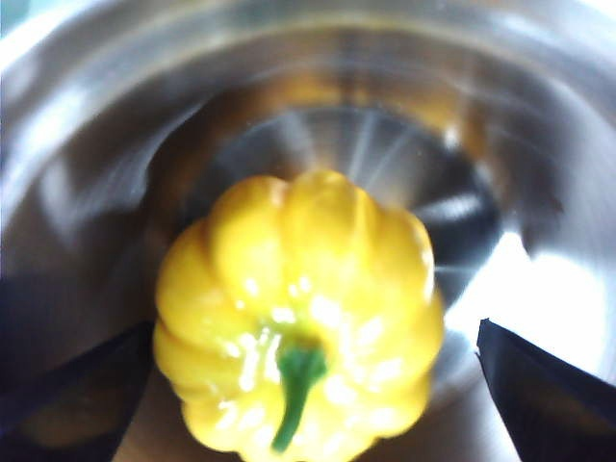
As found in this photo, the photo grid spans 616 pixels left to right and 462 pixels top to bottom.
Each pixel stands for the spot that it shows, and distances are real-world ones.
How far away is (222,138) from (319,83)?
36 millimetres

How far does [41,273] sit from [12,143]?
0.04m

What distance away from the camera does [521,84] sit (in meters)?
0.14

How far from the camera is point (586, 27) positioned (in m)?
0.12

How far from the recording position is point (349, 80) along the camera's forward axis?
0.450ft

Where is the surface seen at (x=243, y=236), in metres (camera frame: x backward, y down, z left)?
(-0.094, 0.001, 0.016)

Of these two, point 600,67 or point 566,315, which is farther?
point 566,315

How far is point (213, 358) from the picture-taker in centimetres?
9.8

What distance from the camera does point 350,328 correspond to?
95 millimetres

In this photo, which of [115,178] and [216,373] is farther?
[115,178]

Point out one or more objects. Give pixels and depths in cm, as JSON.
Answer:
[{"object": "small glossy yellow-orange ribbed pumpkin", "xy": [298, 318], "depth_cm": 9.4}]

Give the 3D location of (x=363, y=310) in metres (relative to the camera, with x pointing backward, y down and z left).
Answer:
(-0.094, 0.018, -0.010)

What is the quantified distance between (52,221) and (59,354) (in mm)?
39

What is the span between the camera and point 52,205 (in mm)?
125

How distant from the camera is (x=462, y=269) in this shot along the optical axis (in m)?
0.16

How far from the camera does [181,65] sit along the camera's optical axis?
122 millimetres

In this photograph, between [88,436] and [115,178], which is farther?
[115,178]

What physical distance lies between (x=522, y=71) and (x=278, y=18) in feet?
0.25
